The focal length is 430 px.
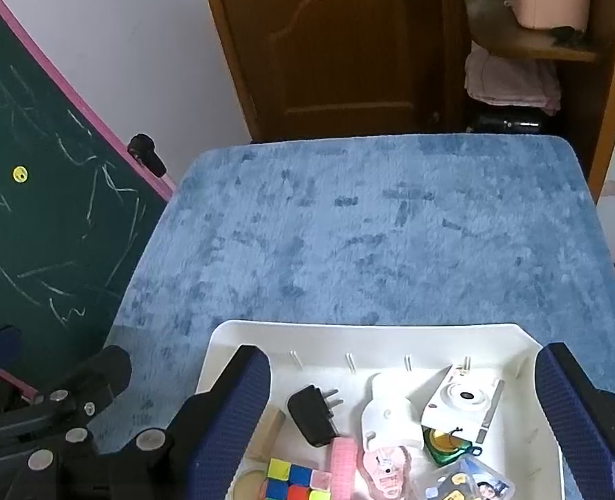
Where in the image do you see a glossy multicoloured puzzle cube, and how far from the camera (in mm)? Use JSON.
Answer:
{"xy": [292, 496], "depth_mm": 305}

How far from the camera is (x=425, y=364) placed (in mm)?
391

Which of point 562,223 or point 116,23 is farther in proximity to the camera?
point 116,23

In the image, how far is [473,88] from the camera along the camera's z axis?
3.401 feet

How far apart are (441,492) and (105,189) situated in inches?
28.59

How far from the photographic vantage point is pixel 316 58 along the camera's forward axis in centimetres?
146.9

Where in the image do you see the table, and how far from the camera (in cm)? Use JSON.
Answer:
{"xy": [384, 233], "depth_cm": 53.4}

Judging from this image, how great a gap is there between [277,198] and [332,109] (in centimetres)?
111.1

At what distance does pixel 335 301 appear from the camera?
19.26 inches

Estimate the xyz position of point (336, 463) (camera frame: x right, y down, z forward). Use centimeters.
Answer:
(1.8, 19.0, 35.0)

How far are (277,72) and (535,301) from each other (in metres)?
1.404

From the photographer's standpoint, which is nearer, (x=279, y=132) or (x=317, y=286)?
(x=317, y=286)

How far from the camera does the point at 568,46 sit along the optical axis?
2.321 feet

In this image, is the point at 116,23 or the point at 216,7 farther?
the point at 216,7

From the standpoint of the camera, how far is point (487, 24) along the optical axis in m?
0.831

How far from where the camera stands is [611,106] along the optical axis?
26.91 inches

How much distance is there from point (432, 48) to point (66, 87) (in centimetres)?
116.1

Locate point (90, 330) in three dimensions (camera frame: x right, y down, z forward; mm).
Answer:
(-383, 136, 665)

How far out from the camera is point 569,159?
53.5cm

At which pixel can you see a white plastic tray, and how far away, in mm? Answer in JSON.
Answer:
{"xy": [288, 340], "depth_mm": 405}
